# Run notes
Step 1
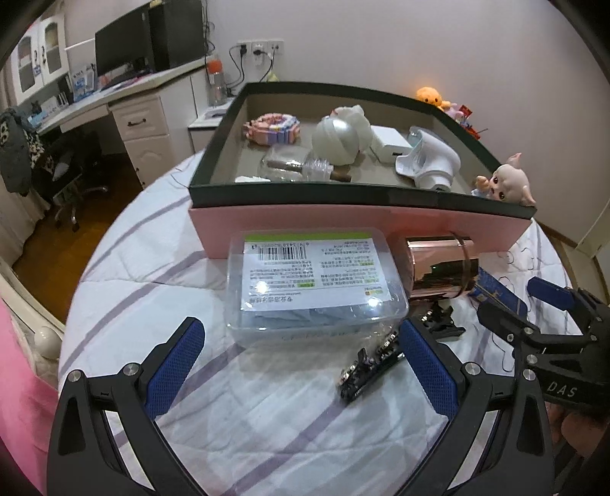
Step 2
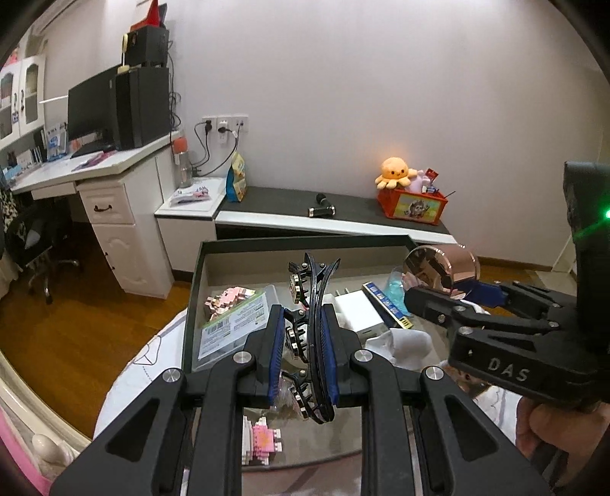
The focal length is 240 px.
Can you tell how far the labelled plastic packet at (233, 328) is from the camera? 17.8 centimetres
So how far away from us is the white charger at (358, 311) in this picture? 24.0 centimetres
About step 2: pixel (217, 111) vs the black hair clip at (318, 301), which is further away pixel (217, 111)
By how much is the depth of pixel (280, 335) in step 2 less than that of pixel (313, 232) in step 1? 3.2 centimetres
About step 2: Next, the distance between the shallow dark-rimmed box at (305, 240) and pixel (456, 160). 133.8 centimetres
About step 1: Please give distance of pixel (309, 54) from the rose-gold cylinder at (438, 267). 125.0 centimetres
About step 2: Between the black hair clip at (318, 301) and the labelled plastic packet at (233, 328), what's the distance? 9.6 centimetres
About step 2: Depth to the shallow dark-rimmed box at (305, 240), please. 28.7 centimetres
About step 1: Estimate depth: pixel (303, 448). 8.6 centimetres
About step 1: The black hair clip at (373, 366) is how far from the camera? 10.9 centimetres
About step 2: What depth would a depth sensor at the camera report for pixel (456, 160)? 109.6 centimetres
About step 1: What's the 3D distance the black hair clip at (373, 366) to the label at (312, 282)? 5.7 centimetres
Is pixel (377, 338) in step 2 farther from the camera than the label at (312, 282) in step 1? yes
